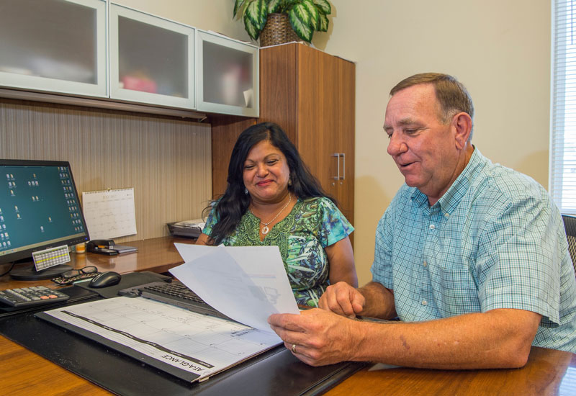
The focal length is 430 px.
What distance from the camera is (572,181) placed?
7.72ft

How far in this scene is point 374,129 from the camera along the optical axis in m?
2.97

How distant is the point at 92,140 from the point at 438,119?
1824 millimetres

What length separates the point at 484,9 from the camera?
252 cm

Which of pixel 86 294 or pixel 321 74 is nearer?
pixel 86 294

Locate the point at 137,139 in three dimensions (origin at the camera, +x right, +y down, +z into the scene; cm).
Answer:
(-85, -33, 242)

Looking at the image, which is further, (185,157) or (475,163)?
(185,157)

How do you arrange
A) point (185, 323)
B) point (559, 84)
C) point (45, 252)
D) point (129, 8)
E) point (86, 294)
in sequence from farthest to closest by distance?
point (559, 84), point (129, 8), point (45, 252), point (86, 294), point (185, 323)

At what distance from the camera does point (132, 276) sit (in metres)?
1.45

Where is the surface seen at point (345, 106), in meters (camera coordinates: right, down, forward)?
(0.39, -0.63, 2.95)

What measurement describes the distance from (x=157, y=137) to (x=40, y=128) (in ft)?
2.11

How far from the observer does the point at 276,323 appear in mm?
809

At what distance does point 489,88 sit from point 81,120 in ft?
7.50

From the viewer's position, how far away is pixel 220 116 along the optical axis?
8.62 feet

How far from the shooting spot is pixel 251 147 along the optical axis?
5.99ft

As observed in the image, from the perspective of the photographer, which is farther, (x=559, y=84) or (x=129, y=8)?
(x=559, y=84)

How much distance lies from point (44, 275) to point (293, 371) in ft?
4.06

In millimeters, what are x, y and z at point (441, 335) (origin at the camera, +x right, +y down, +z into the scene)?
(277, 247, 770)

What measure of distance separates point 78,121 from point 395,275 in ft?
5.82

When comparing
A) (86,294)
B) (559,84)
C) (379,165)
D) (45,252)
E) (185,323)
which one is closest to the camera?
(185,323)

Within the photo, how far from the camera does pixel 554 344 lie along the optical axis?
0.96m

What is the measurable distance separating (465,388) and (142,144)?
216 cm

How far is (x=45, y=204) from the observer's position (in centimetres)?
171
